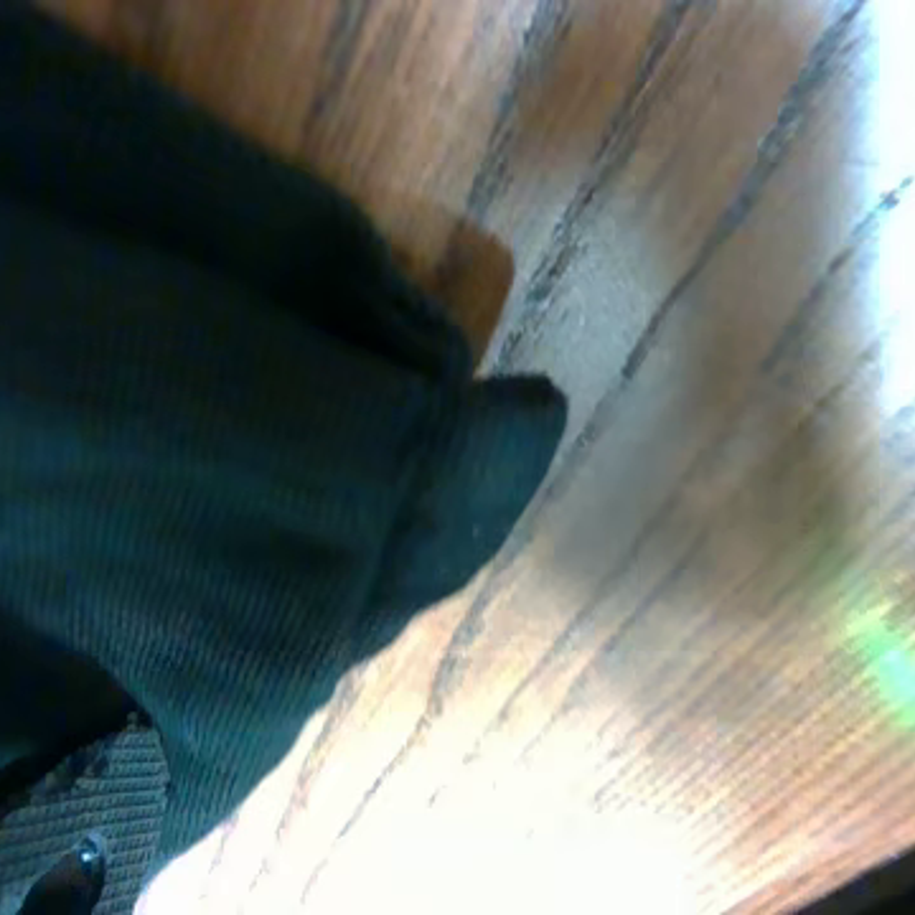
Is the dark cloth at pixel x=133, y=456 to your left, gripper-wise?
yes
